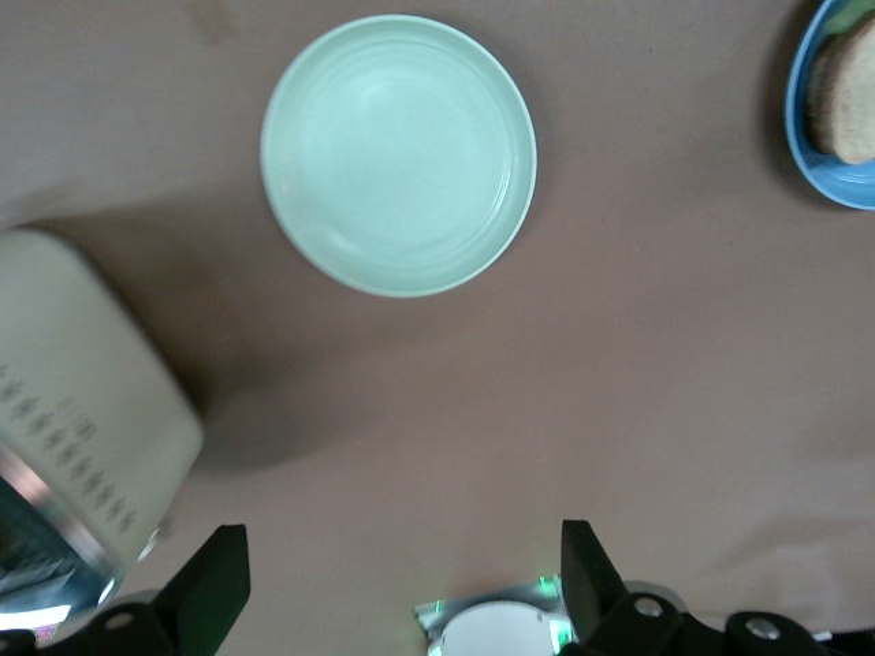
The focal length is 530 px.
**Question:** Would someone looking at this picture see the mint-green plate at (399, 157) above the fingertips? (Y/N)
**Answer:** Y

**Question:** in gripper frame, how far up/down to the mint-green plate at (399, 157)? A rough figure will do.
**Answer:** up 17 centimeters

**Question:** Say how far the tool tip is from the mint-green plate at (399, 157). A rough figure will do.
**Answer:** 31 centimeters

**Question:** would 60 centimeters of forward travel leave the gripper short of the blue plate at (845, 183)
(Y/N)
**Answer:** N

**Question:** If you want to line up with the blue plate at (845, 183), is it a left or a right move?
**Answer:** right

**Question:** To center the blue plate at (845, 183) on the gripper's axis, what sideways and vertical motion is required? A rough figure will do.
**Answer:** right 33 centimeters / up 16 centimeters

